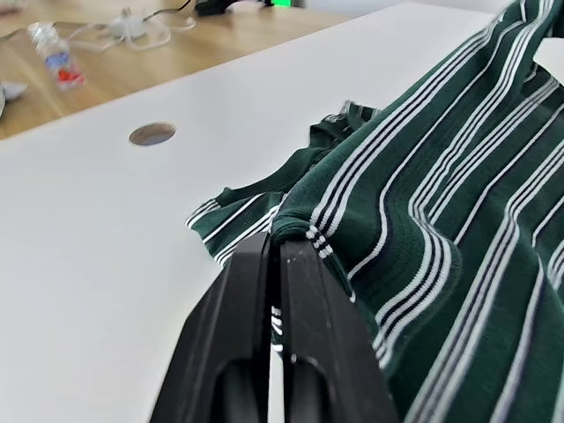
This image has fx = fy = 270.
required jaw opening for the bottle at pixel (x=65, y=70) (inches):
1.5
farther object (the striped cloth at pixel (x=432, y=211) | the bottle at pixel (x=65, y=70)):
bottle
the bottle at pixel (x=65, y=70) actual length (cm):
10.5
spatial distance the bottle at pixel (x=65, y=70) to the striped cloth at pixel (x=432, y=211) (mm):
519
